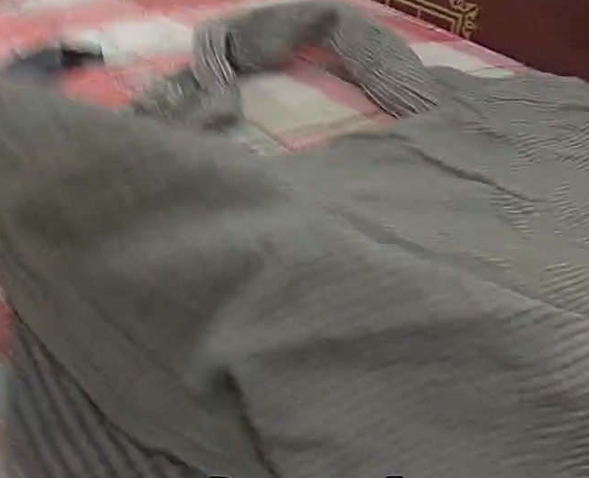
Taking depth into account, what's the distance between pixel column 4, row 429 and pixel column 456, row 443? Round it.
16 centimeters.

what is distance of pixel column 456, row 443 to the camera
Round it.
18 centimeters.

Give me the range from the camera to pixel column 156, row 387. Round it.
23 centimeters.

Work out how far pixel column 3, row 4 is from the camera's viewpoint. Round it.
72 centimeters.

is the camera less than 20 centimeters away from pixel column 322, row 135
No.

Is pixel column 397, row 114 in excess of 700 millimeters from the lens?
No.

